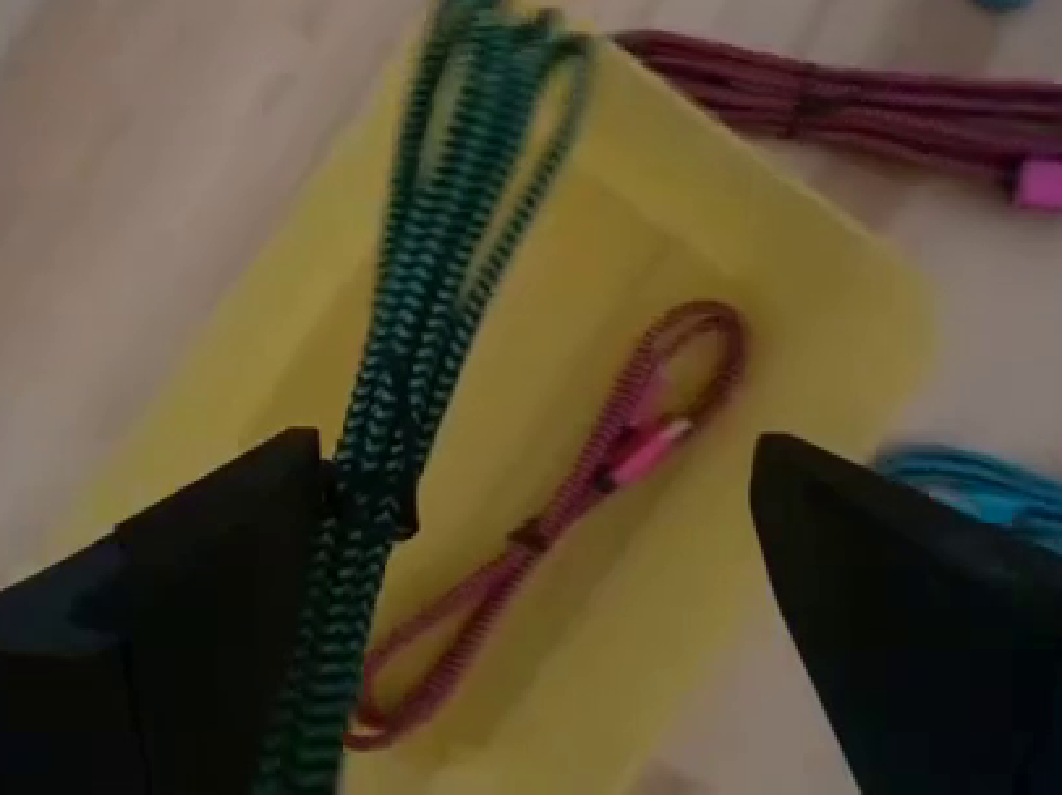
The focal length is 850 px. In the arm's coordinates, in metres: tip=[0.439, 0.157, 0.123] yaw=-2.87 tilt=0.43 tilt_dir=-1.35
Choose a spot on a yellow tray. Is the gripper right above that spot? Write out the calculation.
Yellow tray: at (673, 223)
Where the gripper would land: (502, 435)
Offset right in the picture ≈ 0.049 m
Offset up in the picture ≈ 0.059 m
Picture right, in the arm's axes = (cos(yaw), sin(yaw)) = (cos(-2.87), sin(-2.87)) = (-0.963, -0.268)
Picture up, in the arm's axes = (-sin(yaw), cos(yaw)) = (0.268, -0.963)
Move = offset right × picture right + offset up × picture up = 0.049 × (-0.963, -0.268) + 0.059 × (0.268, -0.963) = (-0.031, -0.070) m
New position = tip + move = (0.439, 0.157) + (-0.031, -0.070) = (0.408, 0.087) m
Length of the move = √((-0.031)² + (-0.070)²) = 0.077 m
Lined up (within 0.02 m)? 0.077 ≥ 0.02, so no
